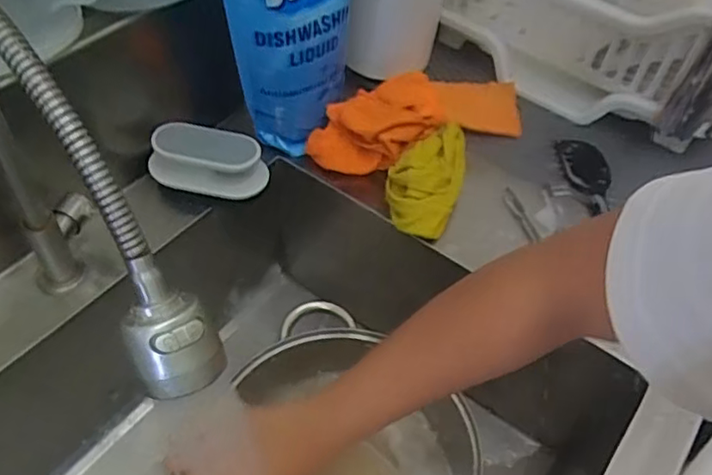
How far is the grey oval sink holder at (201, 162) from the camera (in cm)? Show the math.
Endpoints: (151, 152), (270, 175)
Real size: about 11.7 cm
Size in pixels = sqrt((270 - 151)^2 + (175 - 152)^2) = 121 px
Focal length: about 600 px
Depth = focal length * real size / size in pixels = 600 * 11.7 / 121 = 58.0 cm
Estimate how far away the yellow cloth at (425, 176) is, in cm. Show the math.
Endpoints: (451, 124), (410, 235)
Real size: about 12.3 cm
Size in pixels = sqrt((451 - 410)^2 + (235 - 124)^2) = 118 px
Depth = focal length * real size / size in pixels = 600 * 12.3 / 118 = 62.5 cm
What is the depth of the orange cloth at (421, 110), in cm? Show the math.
Endpoints: (305, 146), (516, 93)
Real size: about 23.9 cm
Size in pixels = sqrt((516 - 305)^2 + (146 - 93)^2) = 218 px
Depth = focal length * real size / size in pixels = 600 * 23.9 / 218 = 65.8 cm
